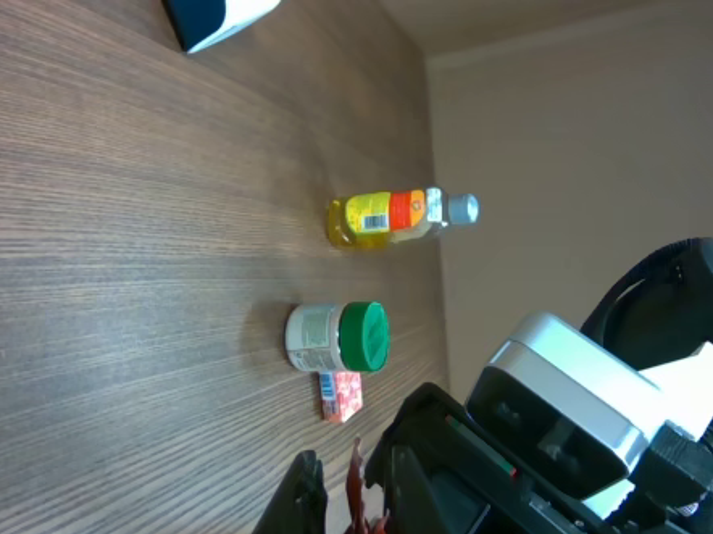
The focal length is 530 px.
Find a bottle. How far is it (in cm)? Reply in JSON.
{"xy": [375, 220], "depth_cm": 56.0}
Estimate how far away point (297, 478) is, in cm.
8.1
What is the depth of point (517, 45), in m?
0.951
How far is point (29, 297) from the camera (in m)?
0.275
